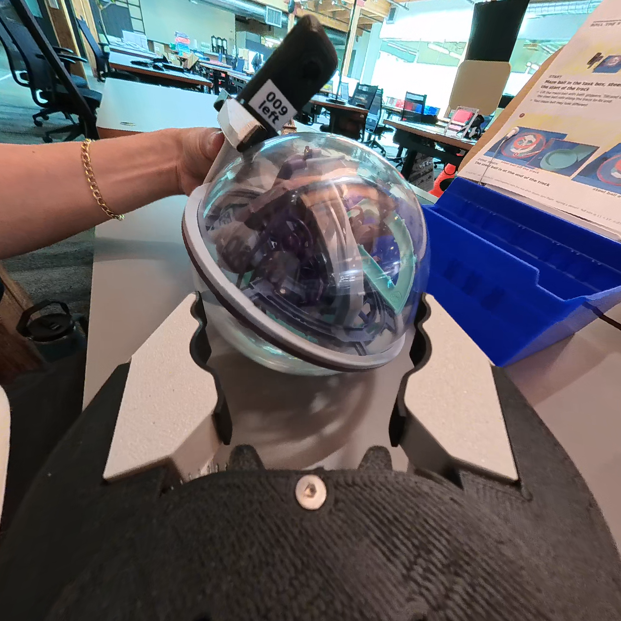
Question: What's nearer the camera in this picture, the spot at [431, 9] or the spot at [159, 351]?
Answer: spot at [159, 351]

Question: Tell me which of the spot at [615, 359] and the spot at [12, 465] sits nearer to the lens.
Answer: spot at [12, 465]

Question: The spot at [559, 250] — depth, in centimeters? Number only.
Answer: 33.2

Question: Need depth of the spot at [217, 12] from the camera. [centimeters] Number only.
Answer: 476.3

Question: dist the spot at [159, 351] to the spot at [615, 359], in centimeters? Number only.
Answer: 45.3

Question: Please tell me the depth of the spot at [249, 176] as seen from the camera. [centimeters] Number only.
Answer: 12.8

